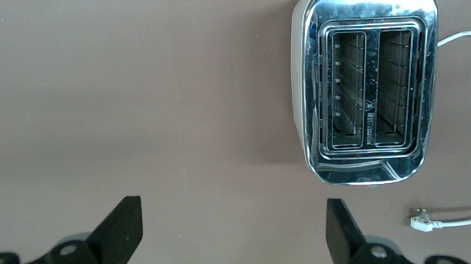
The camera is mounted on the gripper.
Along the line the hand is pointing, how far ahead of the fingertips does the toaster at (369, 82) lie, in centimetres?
~20.2 centimetres

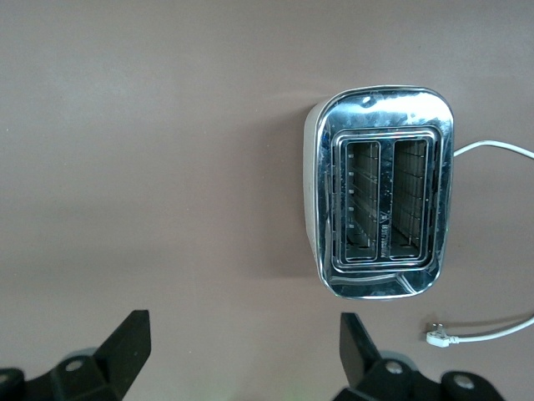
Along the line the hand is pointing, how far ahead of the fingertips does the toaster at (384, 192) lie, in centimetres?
~20.3 centimetres

